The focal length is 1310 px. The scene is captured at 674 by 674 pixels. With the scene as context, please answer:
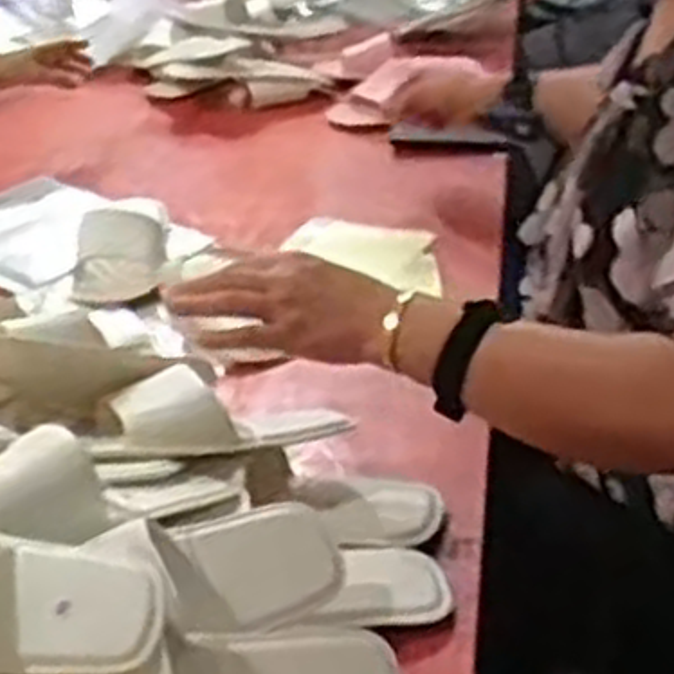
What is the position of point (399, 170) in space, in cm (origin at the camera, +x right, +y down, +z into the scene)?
(6.9, -18.7, 150.0)

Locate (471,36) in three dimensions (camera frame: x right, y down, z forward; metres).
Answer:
(0.172, -0.385, 1.731)

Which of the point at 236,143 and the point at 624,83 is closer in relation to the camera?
the point at 624,83

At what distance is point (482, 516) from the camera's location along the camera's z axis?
0.990 m

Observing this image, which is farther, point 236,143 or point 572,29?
point 572,29

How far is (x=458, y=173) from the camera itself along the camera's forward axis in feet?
4.821

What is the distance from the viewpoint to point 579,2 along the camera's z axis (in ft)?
6.011

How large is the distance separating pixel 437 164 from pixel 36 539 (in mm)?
853

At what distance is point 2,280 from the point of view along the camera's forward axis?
1.334m

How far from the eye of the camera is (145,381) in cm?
92.9

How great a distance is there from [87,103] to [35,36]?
335mm

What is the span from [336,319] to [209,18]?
102.1 centimetres

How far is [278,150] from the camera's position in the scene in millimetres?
1566

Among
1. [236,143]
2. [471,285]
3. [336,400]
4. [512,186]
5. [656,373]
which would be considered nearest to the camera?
[656,373]

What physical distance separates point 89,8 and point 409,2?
1.759ft

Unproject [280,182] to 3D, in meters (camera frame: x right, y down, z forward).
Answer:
(-0.066, -0.176, 1.518)

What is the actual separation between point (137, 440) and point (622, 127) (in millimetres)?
413

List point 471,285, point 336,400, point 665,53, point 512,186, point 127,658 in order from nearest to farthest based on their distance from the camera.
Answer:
point 127,658 < point 665,53 < point 336,400 < point 471,285 < point 512,186

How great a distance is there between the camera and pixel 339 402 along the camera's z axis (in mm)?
1101

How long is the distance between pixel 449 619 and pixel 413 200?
64.6 centimetres

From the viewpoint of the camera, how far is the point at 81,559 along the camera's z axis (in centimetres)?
72.4

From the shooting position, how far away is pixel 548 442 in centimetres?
86.8

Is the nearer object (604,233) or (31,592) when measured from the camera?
(31,592)
